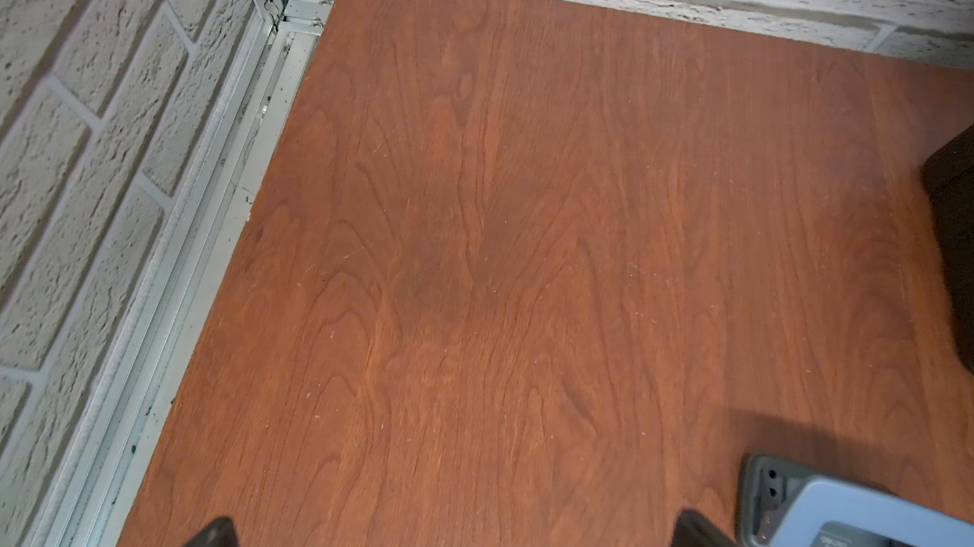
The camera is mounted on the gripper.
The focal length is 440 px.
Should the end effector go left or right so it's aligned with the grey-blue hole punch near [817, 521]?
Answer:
right
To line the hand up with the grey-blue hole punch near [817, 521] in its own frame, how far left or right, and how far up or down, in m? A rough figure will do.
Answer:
right: 0.20 meters, then down: 0.14 meters
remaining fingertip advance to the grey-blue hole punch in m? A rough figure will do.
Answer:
0.10 meters
